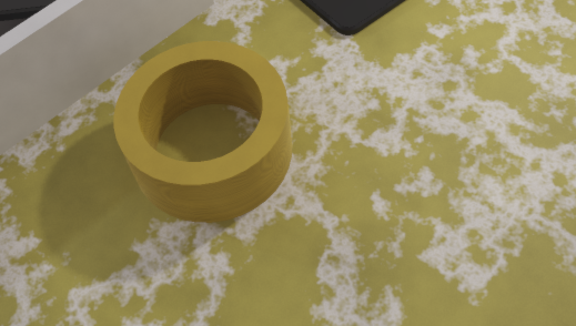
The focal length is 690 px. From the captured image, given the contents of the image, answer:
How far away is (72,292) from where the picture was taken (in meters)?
0.407

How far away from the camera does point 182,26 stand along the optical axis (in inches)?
20.18

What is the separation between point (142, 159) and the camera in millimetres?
396

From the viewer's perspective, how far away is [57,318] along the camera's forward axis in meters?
0.399

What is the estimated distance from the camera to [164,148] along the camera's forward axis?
1.498ft

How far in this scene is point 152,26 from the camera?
48.9cm

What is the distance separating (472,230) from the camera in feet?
1.357
